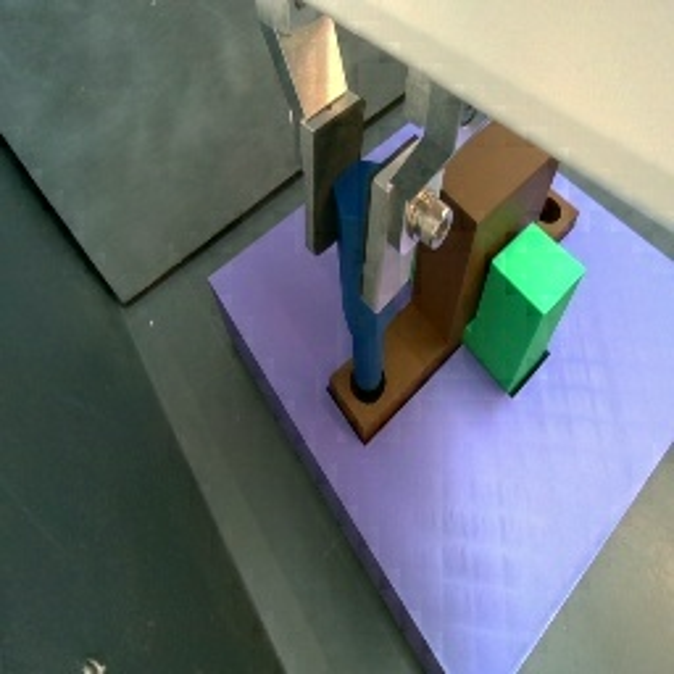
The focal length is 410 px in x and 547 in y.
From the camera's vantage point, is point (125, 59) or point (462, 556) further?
point (125, 59)

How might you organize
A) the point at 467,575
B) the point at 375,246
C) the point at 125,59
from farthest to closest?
the point at 125,59 → the point at 467,575 → the point at 375,246

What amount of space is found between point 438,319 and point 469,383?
32mm

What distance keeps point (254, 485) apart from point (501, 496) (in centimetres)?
14.8

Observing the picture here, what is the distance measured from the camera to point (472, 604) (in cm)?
18.2

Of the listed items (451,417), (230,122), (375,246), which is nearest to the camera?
(375,246)

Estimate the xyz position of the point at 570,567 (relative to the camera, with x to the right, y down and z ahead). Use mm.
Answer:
(109, 77, 185)

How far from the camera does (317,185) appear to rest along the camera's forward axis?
137mm

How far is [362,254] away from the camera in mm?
142

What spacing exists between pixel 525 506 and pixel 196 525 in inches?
6.99

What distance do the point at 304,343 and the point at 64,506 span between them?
5.18 inches

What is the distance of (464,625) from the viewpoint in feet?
0.587

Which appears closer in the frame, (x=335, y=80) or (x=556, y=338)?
(x=335, y=80)

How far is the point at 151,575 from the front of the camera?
180mm

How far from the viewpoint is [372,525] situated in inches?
7.85

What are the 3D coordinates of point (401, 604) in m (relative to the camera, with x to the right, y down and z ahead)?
(0.033, 0.091, 0.188)

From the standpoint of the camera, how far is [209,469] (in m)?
0.273

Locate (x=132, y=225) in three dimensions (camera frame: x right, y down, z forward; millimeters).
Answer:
(-156, -68, 325)

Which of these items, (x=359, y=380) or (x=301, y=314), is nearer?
(x=359, y=380)

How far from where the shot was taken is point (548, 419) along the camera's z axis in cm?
21.4

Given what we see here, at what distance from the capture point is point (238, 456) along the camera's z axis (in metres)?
0.275

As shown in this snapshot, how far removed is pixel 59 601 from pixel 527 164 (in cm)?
21.9

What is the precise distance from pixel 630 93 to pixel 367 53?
38.5 cm
